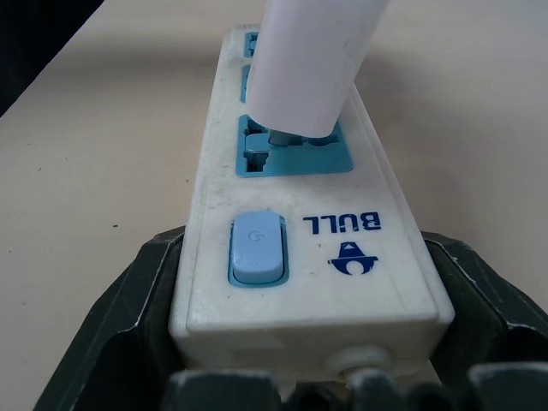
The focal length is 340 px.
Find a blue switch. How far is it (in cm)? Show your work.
Location: (258, 249)
Endpoints: (229, 248), (286, 248)
Span in the image = 286 - 229 = 57 px
Actual span: about 1.2 cm
Depth = focal length * actual span / span in the image = 340 * 1.2 / 57 = 7.2 cm
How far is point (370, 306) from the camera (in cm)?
6.4
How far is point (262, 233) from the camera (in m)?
0.072
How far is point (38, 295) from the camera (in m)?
0.105
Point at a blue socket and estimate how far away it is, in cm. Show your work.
Location: (294, 151)
Endpoints: (236, 146), (347, 146)
Span in the image = 347 - 236 = 111 px
Actual span: about 3.1 cm
Depth = focal length * actual span / span in the image = 340 * 3.1 / 111 = 9.5 cm
